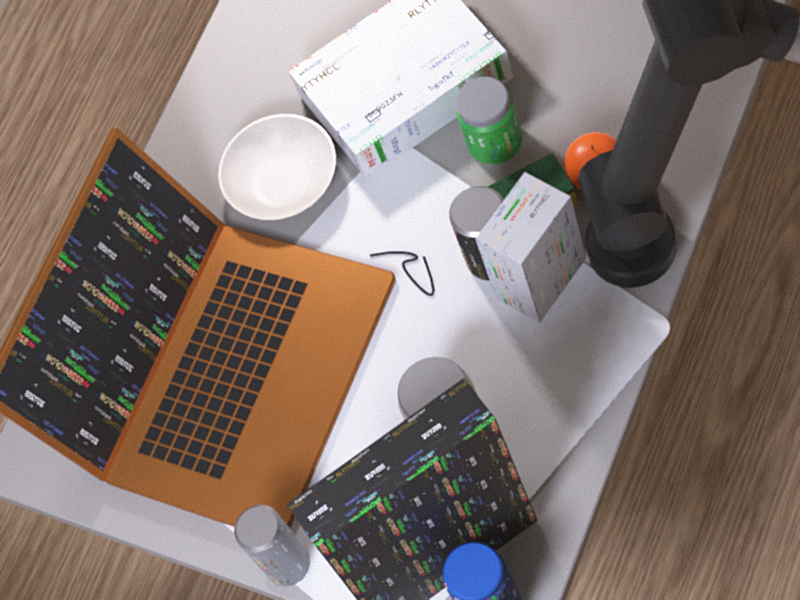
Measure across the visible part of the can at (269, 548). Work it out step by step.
True size ≈ 5.2 cm
Edges: (254, 561), (290, 530)
Size in pixels = √((290 − 254)² + (561 − 530)²) = 48 px
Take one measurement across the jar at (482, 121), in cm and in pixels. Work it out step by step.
True size ≈ 6.8 cm
Edges: (461, 129), (515, 111)
Size in pixels = √((515 − 461)² + (129 − 111)²) = 57 px
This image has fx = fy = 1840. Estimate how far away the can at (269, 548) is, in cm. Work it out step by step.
Distance from the camera = focal length × true size / size in pixels = 1840 × 5.2 / 48 = 199.3 cm
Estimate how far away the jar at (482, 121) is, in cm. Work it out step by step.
Distance from the camera = focal length × true size / size in pixels = 1840 × 6.8 / 57 = 219.5 cm
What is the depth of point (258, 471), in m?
2.123
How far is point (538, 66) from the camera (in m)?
2.302
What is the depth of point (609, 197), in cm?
201.6
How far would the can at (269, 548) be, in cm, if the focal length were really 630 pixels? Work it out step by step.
Distance from the camera = focal length × true size / size in pixels = 630 × 5.2 / 48 = 68.2 cm
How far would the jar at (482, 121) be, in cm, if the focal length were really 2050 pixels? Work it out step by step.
Distance from the camera = focal length × true size / size in pixels = 2050 × 6.8 / 57 = 244.6 cm
